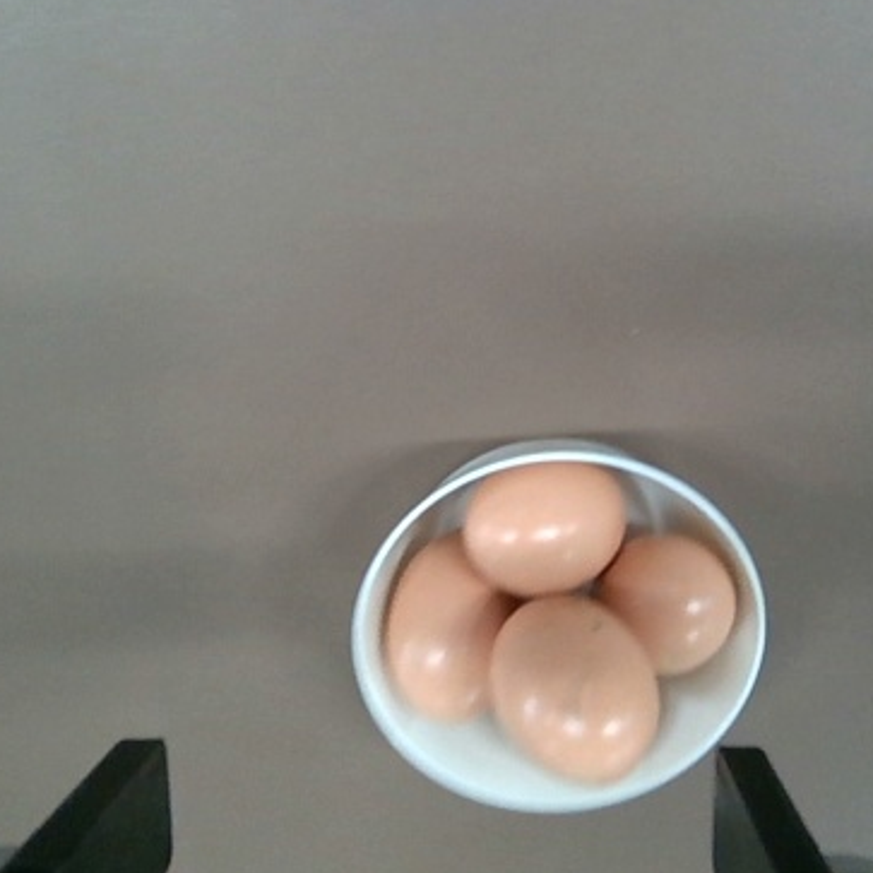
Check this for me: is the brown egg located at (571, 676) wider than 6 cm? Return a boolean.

False

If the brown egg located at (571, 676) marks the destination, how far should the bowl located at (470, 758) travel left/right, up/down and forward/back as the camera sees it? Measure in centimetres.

3 cm right, then 4 cm up, then 4 cm back

